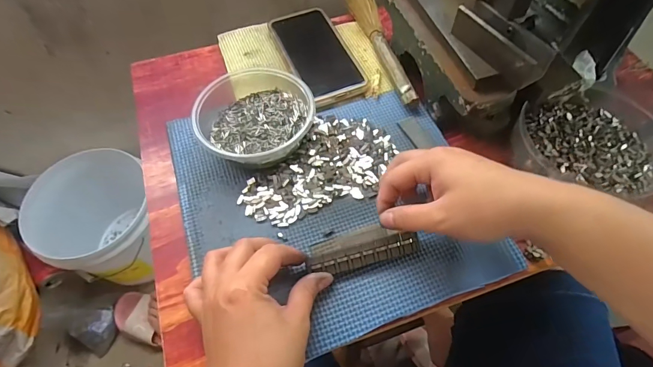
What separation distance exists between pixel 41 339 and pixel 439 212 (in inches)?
37.87

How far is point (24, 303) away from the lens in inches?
30.08

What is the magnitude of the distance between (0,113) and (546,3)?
96.9 centimetres

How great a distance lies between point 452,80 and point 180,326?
0.325 meters

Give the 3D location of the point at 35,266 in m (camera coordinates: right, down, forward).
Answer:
(-0.624, 0.179, 0.817)

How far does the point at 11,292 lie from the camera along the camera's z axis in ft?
2.411

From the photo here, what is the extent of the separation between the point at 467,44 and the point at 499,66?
1.62 inches

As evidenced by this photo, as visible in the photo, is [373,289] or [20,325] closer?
[373,289]

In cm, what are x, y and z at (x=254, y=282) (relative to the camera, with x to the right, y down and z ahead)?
(-4.9, 6.8, 25.7)

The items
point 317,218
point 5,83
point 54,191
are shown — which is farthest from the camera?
point 54,191

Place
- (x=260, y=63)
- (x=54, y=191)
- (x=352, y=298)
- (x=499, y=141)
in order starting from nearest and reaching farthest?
1. (x=352, y=298)
2. (x=499, y=141)
3. (x=260, y=63)
4. (x=54, y=191)

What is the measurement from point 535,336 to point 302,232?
0.933 ft

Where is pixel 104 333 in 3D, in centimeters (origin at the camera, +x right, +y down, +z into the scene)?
(-52.8, 35.7, 90.0)

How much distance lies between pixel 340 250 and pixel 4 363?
0.837m

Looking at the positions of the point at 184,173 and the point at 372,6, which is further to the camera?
the point at 372,6

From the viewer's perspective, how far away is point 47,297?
0.843 meters

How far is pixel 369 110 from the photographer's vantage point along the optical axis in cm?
41.9

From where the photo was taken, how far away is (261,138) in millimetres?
370

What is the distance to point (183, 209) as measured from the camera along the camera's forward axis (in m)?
0.361

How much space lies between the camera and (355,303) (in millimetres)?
308

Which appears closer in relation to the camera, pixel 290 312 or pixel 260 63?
pixel 290 312

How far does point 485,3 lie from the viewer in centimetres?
34.4

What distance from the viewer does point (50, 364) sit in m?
0.847
